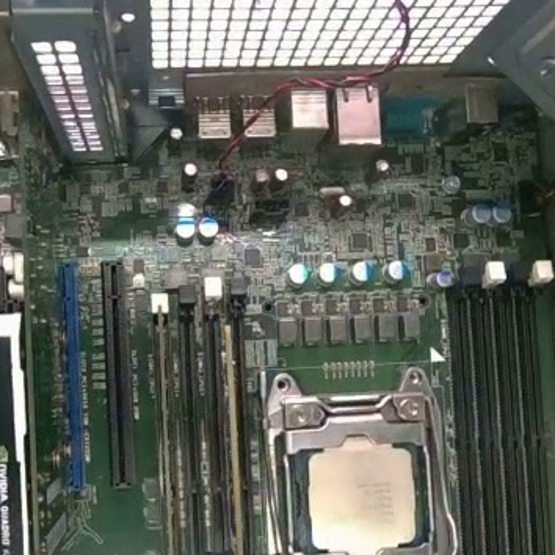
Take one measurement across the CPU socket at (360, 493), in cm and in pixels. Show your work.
Physical span ~ 7.5 cm
Edge pixels: (266, 497), (446, 490)
Span in the image = sqrt((446 - 266)**2 + (497 - 490)**2) = 180 px
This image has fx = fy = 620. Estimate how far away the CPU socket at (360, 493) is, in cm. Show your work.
Depth = focal length * physical span / span in the image = 620 * 7.5 / 180 = 25.8 cm
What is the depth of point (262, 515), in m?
0.253
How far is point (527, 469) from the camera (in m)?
0.261
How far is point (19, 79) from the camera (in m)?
0.181
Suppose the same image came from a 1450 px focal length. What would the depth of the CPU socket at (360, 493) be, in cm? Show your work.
Depth = focal length * physical span / span in the image = 1450 * 7.5 / 180 = 60.4 cm
